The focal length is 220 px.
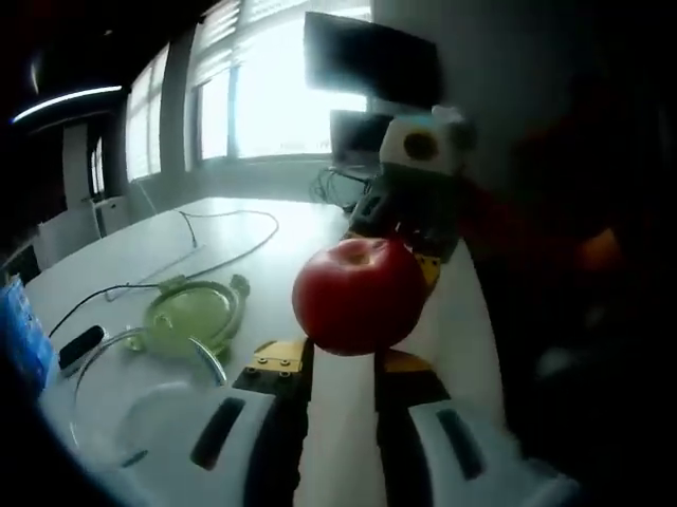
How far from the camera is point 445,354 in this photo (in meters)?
0.206

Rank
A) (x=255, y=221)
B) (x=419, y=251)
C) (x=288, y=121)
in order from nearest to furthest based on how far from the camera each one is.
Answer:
(x=419, y=251) < (x=255, y=221) < (x=288, y=121)

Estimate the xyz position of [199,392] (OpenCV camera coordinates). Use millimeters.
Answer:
(-138, 142, 145)

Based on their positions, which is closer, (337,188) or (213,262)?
(213,262)

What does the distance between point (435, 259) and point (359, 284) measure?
82 mm

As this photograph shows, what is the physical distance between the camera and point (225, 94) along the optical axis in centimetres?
136.6

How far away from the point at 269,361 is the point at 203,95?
7.735 ft

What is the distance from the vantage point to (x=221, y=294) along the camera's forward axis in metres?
0.293

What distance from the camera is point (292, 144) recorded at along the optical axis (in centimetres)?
134.6

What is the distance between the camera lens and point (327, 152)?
4.221ft

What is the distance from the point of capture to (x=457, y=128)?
0.153 meters

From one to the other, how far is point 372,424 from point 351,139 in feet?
2.949

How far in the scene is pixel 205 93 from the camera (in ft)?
4.673

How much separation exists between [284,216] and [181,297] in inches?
18.04

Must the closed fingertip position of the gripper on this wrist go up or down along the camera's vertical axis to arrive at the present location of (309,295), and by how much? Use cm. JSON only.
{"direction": "up", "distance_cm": 2.7}

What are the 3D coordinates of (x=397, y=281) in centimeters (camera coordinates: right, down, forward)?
(2.4, 1.7, 9.7)

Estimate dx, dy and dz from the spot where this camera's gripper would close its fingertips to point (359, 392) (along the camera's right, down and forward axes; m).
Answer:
(0.016, 0.084, 0.046)

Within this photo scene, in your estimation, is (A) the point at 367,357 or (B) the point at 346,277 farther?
(A) the point at 367,357

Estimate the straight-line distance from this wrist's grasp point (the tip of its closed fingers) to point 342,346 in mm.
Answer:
28

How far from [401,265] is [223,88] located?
2.100 meters

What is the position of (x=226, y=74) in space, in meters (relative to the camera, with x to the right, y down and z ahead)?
(-0.982, -1.427, 1.279)

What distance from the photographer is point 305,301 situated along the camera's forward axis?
0.102m

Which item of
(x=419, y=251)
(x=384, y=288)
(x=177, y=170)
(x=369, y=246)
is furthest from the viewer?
(x=177, y=170)

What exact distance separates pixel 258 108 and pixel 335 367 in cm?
168.2

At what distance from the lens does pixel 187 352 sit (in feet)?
0.586

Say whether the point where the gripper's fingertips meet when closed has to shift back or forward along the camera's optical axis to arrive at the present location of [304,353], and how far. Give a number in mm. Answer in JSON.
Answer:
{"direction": "back", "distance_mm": 29}

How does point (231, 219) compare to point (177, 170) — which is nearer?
point (231, 219)
